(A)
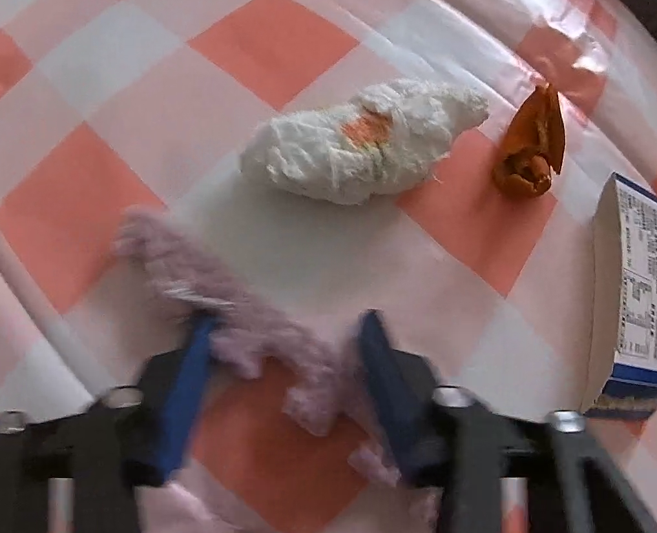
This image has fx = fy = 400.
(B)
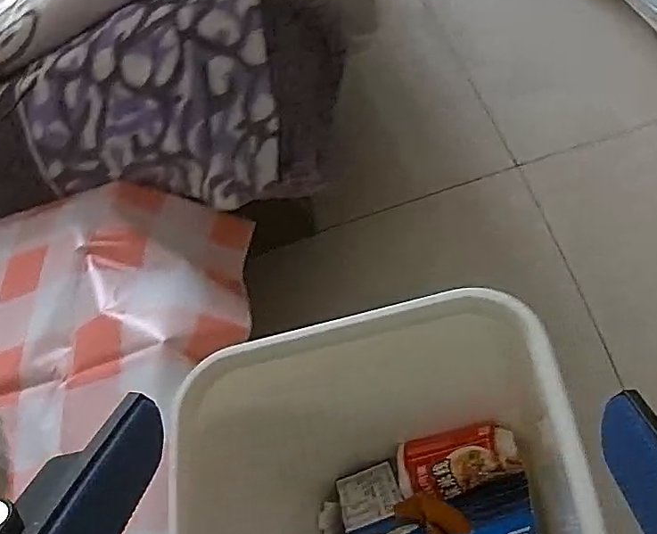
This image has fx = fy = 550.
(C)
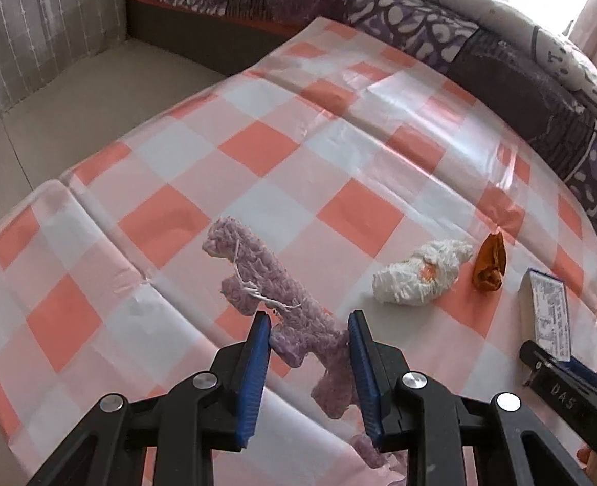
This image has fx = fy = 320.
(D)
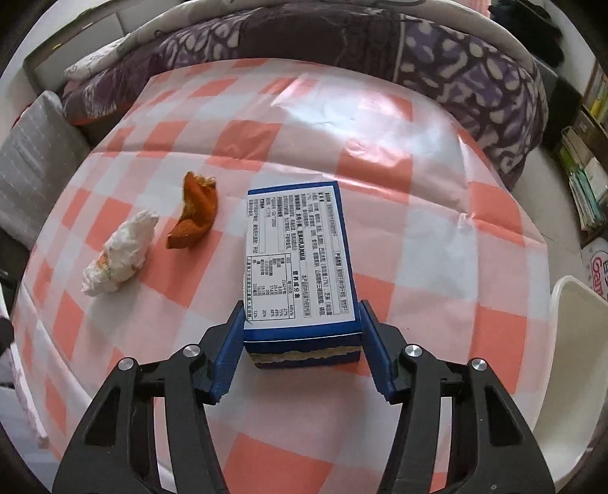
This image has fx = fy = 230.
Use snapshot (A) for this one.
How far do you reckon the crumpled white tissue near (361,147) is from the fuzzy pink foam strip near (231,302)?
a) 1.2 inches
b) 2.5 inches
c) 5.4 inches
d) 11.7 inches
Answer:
b
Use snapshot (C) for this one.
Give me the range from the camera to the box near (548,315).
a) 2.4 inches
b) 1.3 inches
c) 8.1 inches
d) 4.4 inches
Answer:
c
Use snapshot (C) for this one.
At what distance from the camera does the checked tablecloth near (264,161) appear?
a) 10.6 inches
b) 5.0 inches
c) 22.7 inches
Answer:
a
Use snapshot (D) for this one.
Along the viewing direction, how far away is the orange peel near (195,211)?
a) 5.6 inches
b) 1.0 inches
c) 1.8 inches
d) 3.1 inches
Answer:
a
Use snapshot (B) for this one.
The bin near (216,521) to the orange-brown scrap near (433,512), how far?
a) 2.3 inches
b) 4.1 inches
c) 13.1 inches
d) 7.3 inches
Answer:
d
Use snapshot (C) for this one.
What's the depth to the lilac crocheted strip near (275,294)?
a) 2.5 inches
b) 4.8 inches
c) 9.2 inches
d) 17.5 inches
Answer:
b
